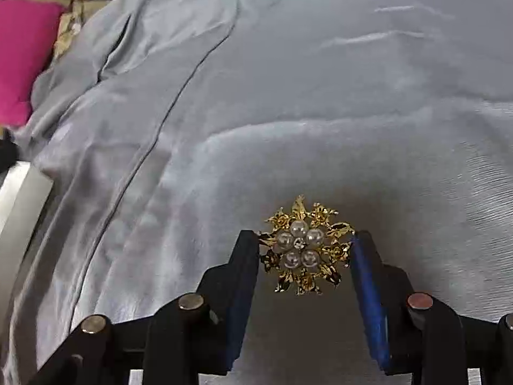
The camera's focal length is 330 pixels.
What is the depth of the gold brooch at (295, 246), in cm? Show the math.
True span ≈ 2.9 cm
Endpoints: (264, 232), (334, 264)
Span in pixels = sqrt((334 - 264)^2 + (264 - 232)^2) = 77 px
Depth = focal length * true span / span in pixels = 330 * 2.9 / 77 = 12.4 cm
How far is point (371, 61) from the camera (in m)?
0.28
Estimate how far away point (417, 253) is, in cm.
16.1
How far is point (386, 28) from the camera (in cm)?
31.5
